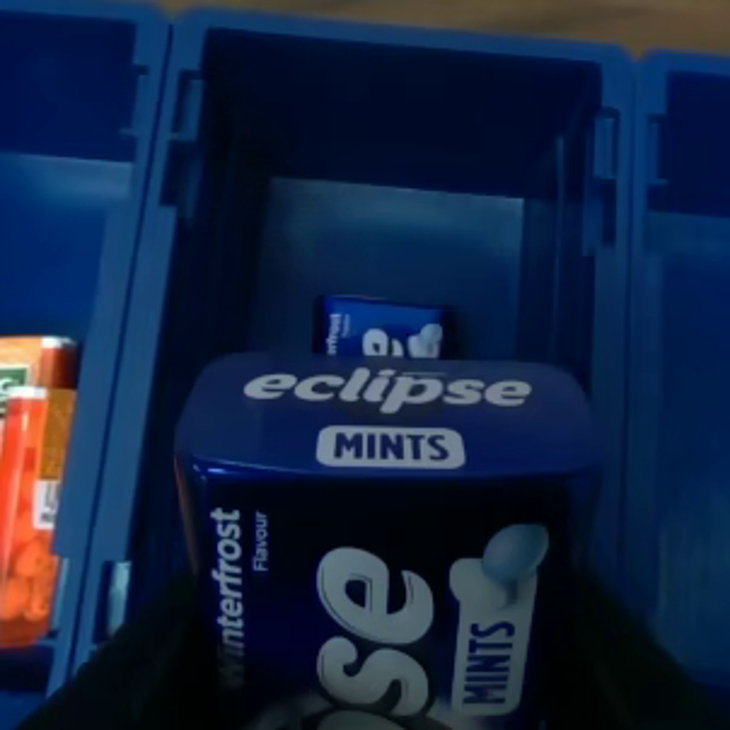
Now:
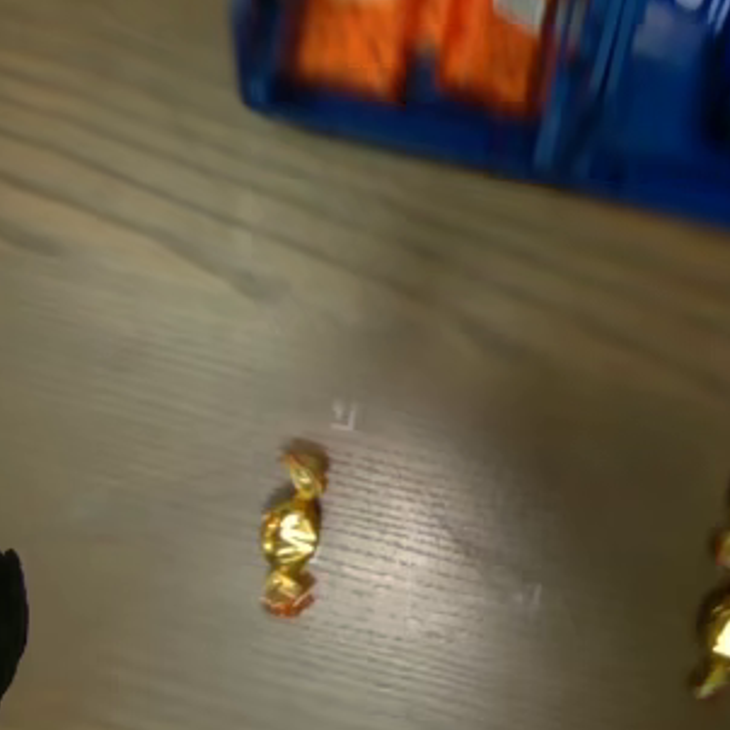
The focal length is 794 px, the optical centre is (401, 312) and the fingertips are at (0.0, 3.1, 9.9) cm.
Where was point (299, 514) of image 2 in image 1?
out of view
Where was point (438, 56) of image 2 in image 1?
out of view
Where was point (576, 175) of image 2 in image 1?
out of view
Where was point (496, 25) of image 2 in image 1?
[35, 542]
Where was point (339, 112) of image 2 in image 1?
out of view
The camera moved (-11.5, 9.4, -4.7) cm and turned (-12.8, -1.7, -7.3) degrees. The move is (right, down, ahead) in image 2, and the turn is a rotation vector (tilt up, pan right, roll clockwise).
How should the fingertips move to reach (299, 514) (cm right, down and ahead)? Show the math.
In image 1: out of view, so can't triangulate
Depth by eye ≈ 27.6 cm
Right of the camera = (x - centre x) * depth / focal length = (299 - 401) * 27.6 / 794 = -3.5 cm
Down from the camera = (y - centre y) * depth / focal length = (514 - 312) * 27.6 / 794 = 7.0 cm
Offset = (right, down, depth) - fingertips = (-3.5, 7.0, 27.6) - (0.0, 3.1, 9.9) = (-3.5, 3.9, 17.7) cm
Between the fingers? no
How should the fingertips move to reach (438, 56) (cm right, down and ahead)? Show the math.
In image 1: out of view, so can't triangulate
Depth by eye ≈ 25.5 cm
Right of the camera = (x - centre x) * depth / focal length = (438 - 401) * 25.5 / 794 = 1.2 cm
Down from the camera = (y - centre y) * depth / focal length = (56 - 312) * 25.5 / 794 = -8.2 cm
Offset = (right, down, depth) - fingertips = (1.2, -8.2, 25.5) - (0.0, 3.1, 9.9) = (1.2, -11.3, 15.6) cm
Between the fingers? no
